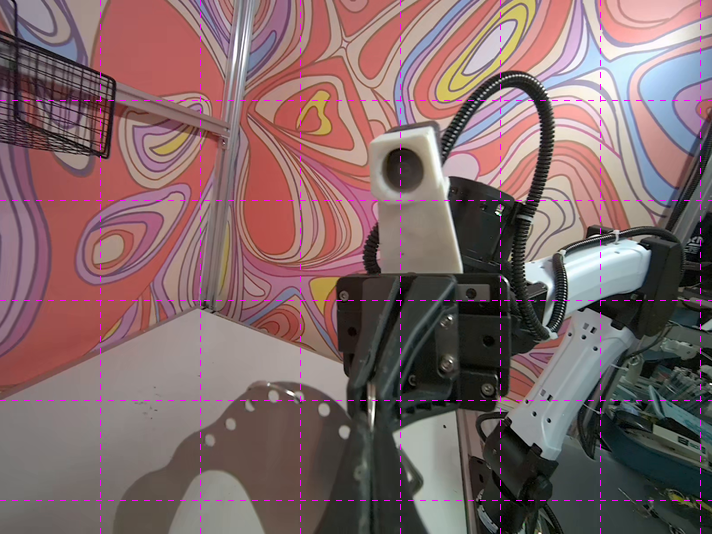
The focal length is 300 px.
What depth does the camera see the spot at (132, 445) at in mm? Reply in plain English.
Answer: About 449 millimeters.
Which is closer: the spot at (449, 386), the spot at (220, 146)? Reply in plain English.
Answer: The nearer one is the spot at (449, 386).
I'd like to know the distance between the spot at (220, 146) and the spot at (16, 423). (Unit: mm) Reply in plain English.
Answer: About 620 millimeters.
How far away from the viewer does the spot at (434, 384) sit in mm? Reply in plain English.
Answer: Somewhere near 149 millimeters.
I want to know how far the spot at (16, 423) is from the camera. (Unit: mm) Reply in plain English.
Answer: Its depth is about 443 millimeters.
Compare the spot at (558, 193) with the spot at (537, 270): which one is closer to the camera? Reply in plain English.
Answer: the spot at (537, 270)
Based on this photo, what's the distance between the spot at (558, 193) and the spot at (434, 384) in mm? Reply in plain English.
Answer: 653 millimeters
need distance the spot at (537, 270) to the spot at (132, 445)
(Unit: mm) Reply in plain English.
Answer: They're about 585 millimeters apart.
